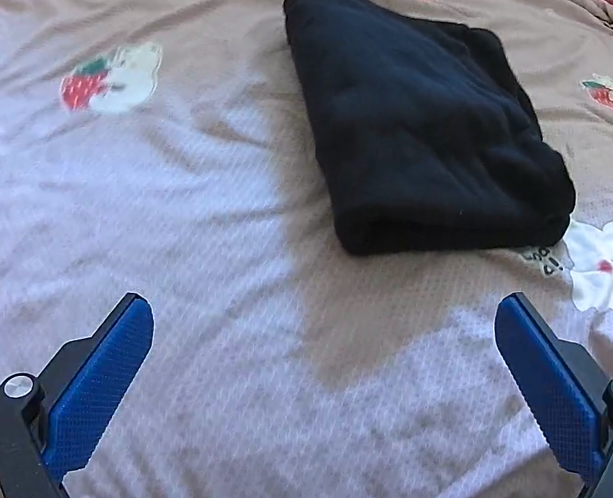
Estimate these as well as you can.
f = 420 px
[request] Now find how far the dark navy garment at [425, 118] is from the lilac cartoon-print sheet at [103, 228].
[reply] 0.210 m
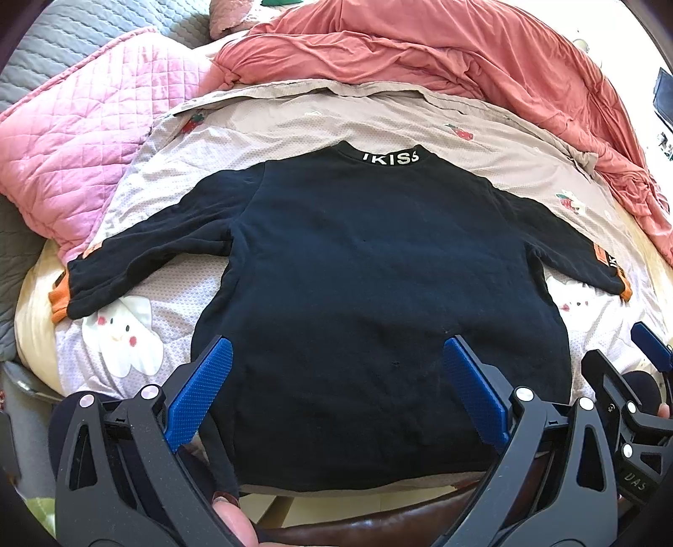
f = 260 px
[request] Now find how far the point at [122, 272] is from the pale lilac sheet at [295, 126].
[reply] 0.375 m
